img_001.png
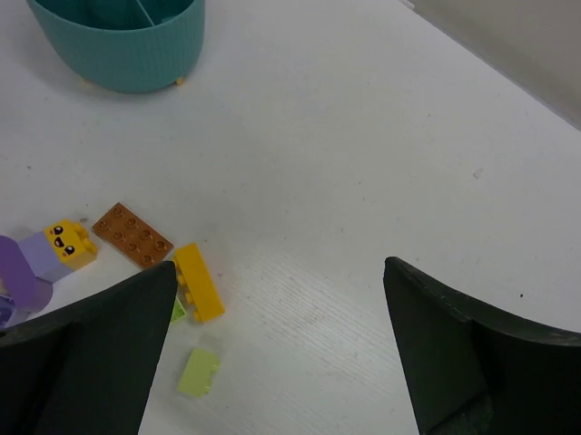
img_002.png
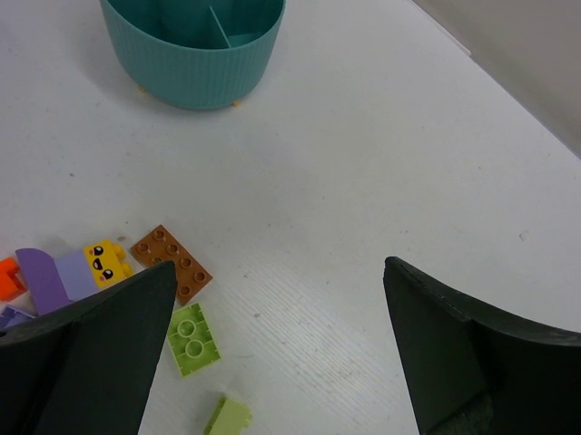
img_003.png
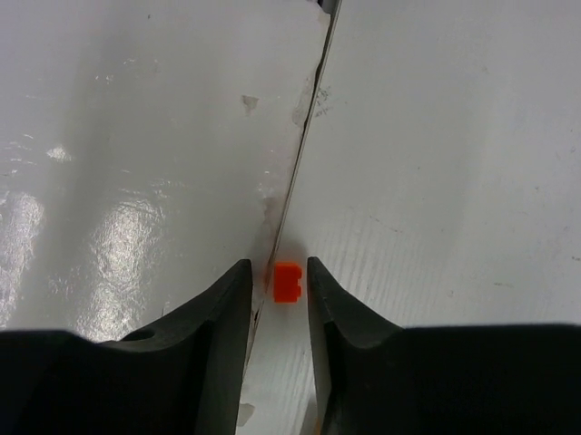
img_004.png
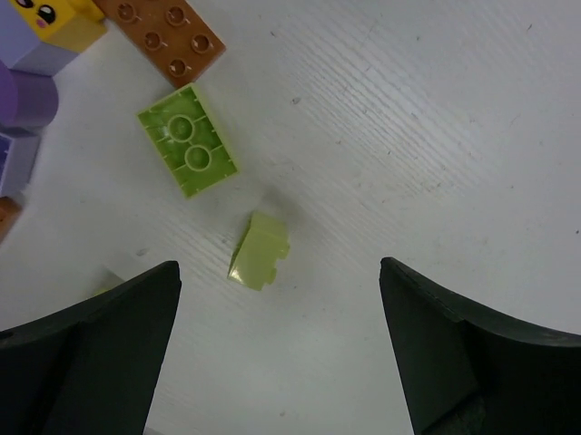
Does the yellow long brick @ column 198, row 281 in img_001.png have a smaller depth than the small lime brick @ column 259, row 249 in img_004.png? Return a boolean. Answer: False
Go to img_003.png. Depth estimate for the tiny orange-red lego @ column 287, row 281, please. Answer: Approx. 151 millimeters.
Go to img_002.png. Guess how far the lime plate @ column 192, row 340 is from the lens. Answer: Approx. 265 millimeters.
